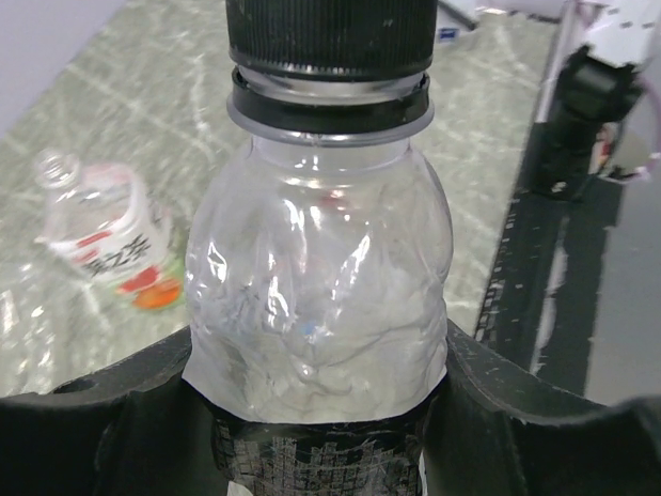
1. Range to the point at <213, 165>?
~62.7 cm
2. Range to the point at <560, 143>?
~56.4 cm
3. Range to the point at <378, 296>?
~8.0 cm
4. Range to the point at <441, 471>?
~9.6 cm
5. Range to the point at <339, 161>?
~7.7 cm
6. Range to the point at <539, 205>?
~55.2 cm
